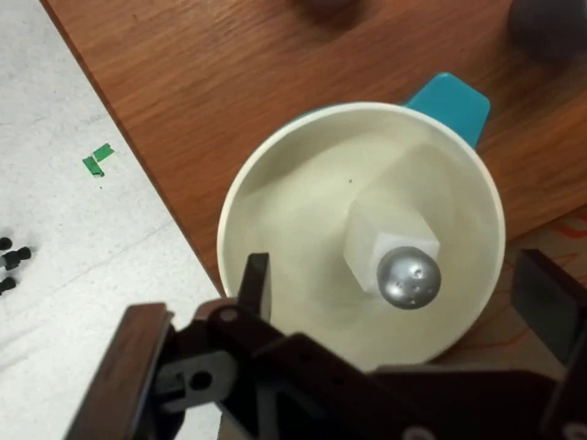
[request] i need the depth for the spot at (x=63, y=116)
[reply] I'd say 956 mm.
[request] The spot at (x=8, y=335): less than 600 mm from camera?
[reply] No
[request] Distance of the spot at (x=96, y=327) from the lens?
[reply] Maybe 1065 mm.
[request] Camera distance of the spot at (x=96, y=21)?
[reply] The depth is 234 mm.
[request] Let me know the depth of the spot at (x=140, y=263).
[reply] Somewhere near 1034 mm.
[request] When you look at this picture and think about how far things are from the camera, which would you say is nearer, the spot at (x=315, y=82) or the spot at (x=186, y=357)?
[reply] I'd say the spot at (x=186, y=357).
